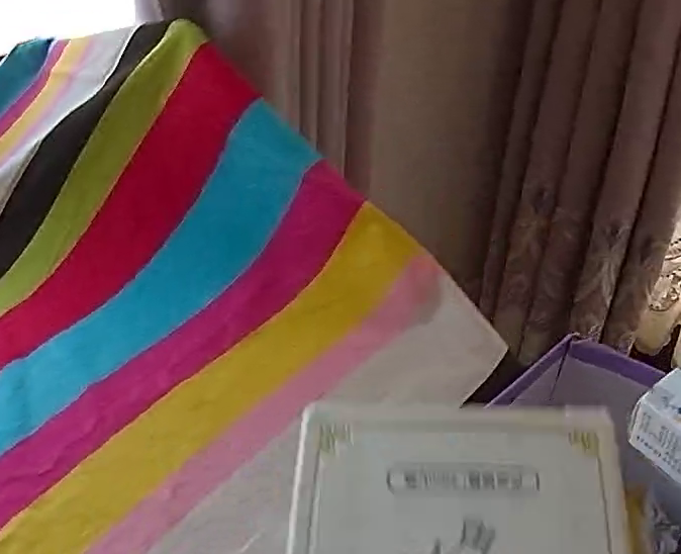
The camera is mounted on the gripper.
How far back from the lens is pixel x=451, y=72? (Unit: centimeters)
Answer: ~80 centimeters
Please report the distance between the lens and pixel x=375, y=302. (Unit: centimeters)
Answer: ~35 centimeters
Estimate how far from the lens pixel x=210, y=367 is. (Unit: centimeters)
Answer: ~33 centimeters
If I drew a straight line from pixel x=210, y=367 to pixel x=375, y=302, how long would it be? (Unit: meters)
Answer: ~0.10 meters
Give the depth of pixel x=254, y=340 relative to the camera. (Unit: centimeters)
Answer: ~34 centimeters
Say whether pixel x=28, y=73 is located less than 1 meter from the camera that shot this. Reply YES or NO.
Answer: YES
